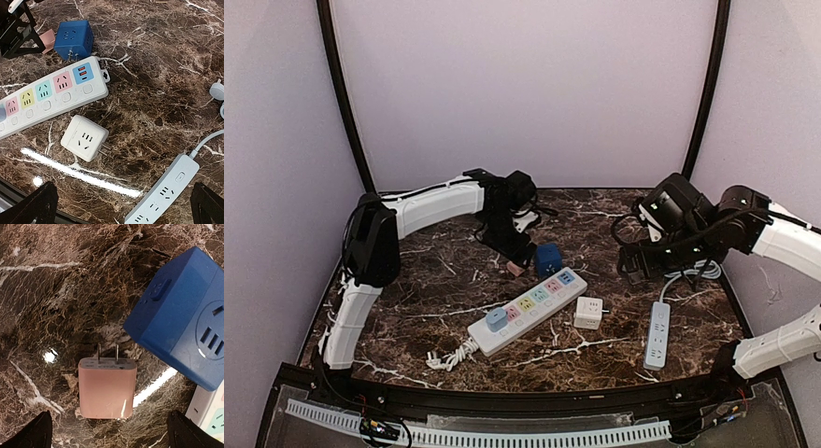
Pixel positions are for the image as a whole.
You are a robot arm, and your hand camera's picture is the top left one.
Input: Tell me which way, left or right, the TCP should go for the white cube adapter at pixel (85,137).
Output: left
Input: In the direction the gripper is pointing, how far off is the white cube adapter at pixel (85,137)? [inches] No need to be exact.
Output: 5in
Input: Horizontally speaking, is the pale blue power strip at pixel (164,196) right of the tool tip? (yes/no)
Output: yes
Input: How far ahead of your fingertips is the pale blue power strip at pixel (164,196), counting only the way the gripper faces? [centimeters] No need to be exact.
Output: 10cm
